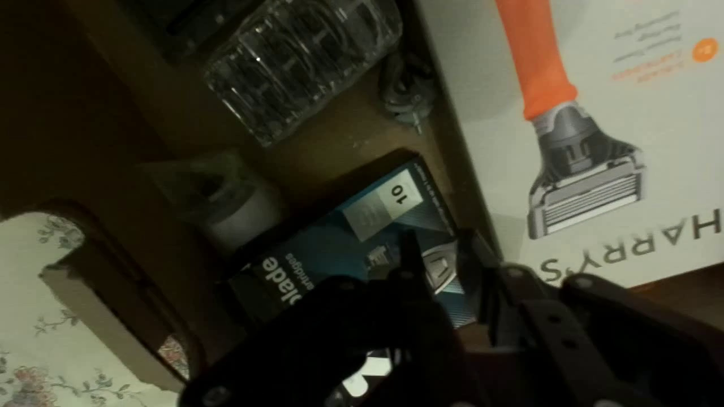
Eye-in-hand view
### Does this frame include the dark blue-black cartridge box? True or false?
True

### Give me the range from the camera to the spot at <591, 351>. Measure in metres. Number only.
0.087

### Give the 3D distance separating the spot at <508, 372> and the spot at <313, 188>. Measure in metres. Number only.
0.146

